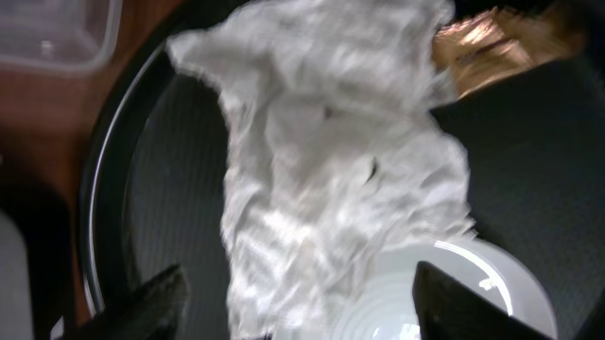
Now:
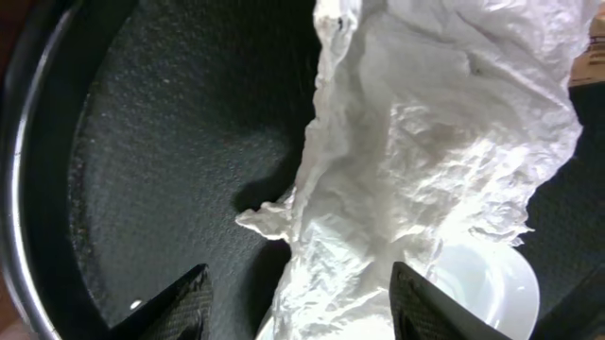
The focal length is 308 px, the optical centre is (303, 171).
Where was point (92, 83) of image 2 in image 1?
[126, 182]
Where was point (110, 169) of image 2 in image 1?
[145, 234]
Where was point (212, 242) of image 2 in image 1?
[222, 277]
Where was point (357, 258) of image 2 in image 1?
[282, 259]
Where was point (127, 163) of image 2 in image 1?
[154, 228]
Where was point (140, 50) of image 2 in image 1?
[148, 155]
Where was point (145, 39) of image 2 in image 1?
[149, 148]
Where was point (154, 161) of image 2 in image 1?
[170, 223]
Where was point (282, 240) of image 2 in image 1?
hidden
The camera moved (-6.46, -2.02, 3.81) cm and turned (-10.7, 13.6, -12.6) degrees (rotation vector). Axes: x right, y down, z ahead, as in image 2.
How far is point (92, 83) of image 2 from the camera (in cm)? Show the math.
Same point in image 1: (126, 182)
Lens distortion: small
Without the rotation = (126, 182) rotated by (10.7, -13.6, 12.6) degrees = (14, 63)
Disparity in x = 14 − 92 = -78 px
Pixels from centre = 14 − 303 = -289 px
Depth = (focal length × move right − pixels from centre × move ahead) ÷ disparity = (308 × (-6.46) − (-289) × 3.81) ÷ (-78) = (-1989.68 − (-1101.09)) ÷ (-78) = -888.59 ÷ (-78) = 11.4 cm
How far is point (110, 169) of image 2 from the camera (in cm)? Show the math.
Same point in image 1: (145, 234)
Lens distortion: small
Without the rotation = (145, 234) rotated by (10.7, -13.6, 12.6) degrees = (35, 131)
Disparity in x = 35 − 110 = -75 px
Pixels from centre = 35 − 303 = -268 px
Depth = (focal length × move right − pixels from centre × move ahead) ÷ disparity = (308 × (-6.46) − (-268) × 3.81) ÷ (-75) = (-1989.68 − (-1021.08)) ÷ (-75) = -968.6 ÷ (-75) = 12.9 cm
